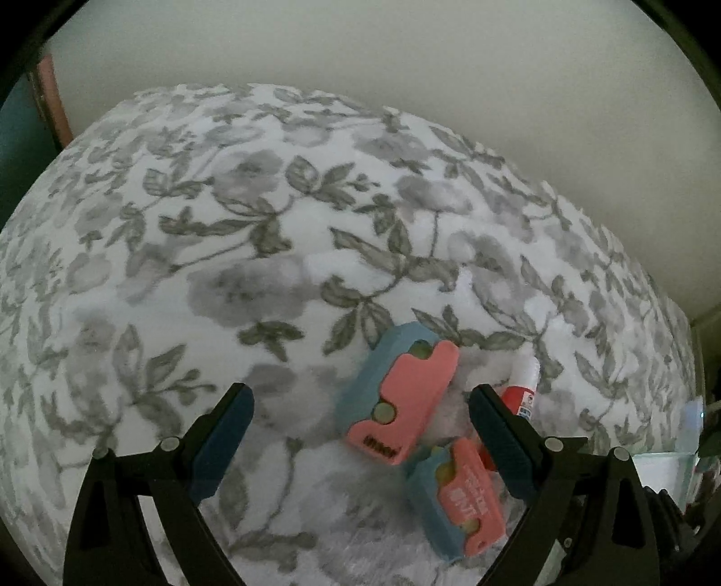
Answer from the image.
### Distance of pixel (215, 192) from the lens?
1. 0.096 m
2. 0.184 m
2. 0.184 m

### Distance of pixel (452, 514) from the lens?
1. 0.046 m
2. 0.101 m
2. 0.101 m

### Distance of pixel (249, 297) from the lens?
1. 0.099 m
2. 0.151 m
2. 0.151 m

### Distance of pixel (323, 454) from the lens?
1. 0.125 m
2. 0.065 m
1. 0.125 m

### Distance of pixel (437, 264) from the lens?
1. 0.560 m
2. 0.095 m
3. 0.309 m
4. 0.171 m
4. 0.171 m

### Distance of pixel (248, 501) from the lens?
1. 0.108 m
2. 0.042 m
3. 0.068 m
1. 0.108 m

